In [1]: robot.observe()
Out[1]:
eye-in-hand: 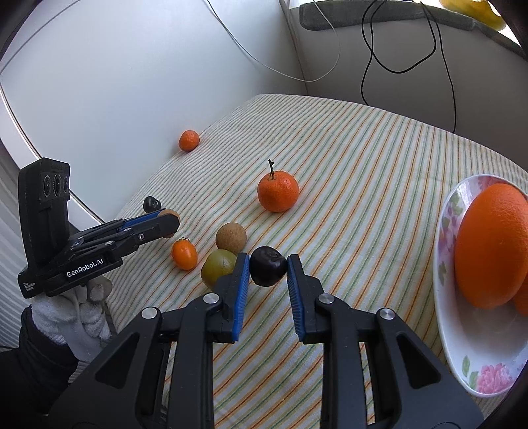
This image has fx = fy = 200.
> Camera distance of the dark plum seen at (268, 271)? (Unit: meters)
It's roughly 0.112 m from the lens.
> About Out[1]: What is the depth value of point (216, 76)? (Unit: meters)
0.334 m.
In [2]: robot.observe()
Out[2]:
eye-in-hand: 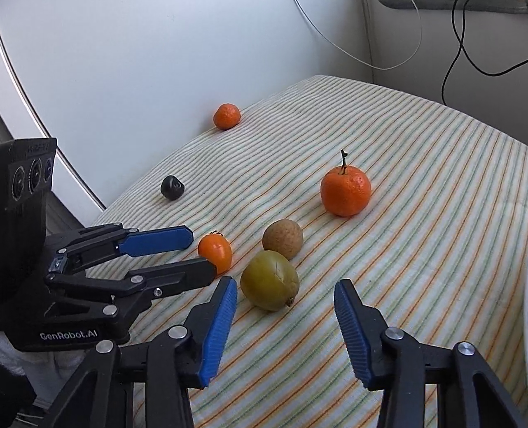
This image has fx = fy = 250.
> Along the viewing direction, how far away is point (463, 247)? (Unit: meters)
Somewhere near 0.129 m.
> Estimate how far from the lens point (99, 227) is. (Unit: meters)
I'd say 0.183 m.
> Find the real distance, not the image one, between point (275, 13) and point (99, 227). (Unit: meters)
~0.389 m
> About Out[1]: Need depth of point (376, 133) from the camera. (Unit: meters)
It's about 0.208 m away.
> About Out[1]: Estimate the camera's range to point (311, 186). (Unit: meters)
About 0.192 m from the camera.
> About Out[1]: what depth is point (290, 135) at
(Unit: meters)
0.257 m.
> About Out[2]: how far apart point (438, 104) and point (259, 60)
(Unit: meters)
Straight line: 0.270 m.
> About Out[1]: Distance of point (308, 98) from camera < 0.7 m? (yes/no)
Yes.
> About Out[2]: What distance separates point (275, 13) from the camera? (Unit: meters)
About 0.315 m from the camera.
